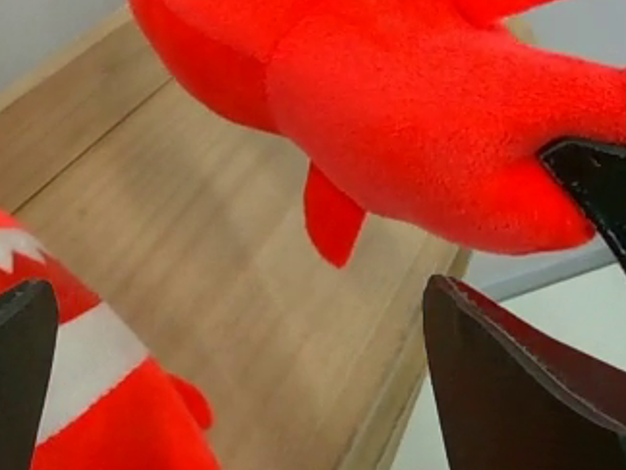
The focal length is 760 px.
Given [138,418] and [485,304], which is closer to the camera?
[485,304]

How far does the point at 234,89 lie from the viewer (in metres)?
0.234

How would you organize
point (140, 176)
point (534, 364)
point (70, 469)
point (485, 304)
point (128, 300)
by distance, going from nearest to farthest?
point (534, 364) → point (485, 304) → point (70, 469) → point (128, 300) → point (140, 176)

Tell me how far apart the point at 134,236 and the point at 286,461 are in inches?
4.98

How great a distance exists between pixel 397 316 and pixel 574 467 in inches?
9.58

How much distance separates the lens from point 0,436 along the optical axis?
0.112 metres

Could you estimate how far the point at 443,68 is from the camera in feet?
0.652

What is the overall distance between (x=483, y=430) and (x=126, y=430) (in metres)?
0.118

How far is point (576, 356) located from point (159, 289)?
0.787 feet

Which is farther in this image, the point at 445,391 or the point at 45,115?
the point at 45,115

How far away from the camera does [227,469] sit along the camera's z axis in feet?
0.885

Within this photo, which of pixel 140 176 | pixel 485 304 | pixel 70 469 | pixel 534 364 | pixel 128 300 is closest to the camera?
pixel 534 364

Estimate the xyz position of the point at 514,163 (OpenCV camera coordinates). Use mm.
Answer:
(51, -18, 196)

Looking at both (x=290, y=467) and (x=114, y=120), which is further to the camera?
(x=114, y=120)

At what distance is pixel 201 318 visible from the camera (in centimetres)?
31.5

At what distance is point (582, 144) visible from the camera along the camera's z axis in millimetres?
187

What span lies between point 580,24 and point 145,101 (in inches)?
17.39

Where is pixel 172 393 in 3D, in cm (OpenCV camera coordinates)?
(-4.1, 4.6, 22.1)

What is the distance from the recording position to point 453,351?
0.132 meters

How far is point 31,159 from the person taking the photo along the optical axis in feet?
1.117

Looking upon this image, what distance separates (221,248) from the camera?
34.3cm

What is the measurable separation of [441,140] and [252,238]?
6.59 inches

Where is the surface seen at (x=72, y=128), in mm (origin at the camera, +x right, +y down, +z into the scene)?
(-119, -52, 361)
